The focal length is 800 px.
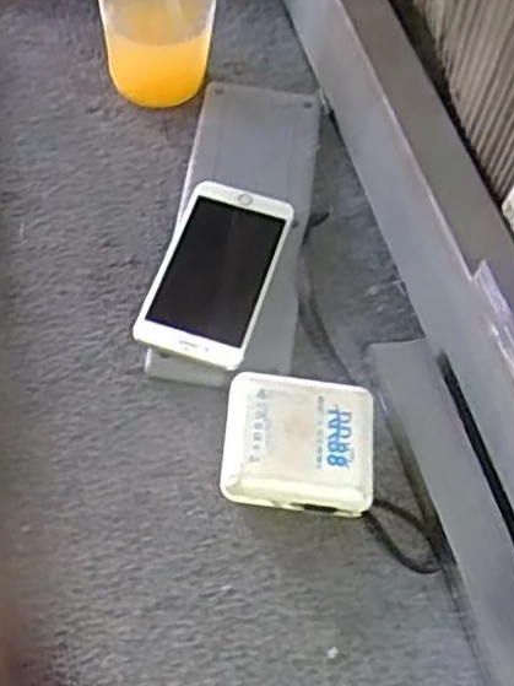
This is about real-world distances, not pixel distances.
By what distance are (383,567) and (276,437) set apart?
0.336 ft

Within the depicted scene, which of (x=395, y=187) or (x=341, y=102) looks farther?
(x=341, y=102)

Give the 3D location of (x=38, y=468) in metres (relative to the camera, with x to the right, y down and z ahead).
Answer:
(-0.138, 0.079, 0.493)

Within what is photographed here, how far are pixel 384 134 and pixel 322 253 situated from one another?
0.093 metres

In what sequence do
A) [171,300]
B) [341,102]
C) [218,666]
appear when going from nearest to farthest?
[218,666], [171,300], [341,102]

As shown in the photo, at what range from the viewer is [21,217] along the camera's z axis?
1.997 feet

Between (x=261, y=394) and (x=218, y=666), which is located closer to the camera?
(x=218, y=666)

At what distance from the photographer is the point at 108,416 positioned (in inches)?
20.67

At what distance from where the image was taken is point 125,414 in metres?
0.528

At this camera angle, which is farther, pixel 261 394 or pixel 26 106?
pixel 26 106

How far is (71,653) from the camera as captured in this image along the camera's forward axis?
0.435 m

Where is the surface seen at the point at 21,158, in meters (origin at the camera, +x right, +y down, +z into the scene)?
(-0.188, -0.146, 0.642)

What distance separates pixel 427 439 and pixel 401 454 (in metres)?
0.019

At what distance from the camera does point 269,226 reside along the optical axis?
612 millimetres

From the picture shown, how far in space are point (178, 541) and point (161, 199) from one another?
0.923 ft

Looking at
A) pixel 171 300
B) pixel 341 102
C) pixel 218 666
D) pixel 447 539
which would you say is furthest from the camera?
pixel 341 102

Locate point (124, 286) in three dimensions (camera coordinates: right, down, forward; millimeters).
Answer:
(-96, -40, 583)

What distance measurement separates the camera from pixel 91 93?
69.1 cm

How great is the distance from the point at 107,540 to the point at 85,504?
28mm

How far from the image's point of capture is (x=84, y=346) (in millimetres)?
553

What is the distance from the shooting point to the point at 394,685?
1.480ft

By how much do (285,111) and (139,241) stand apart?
178 mm

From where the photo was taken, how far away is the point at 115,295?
57.9cm
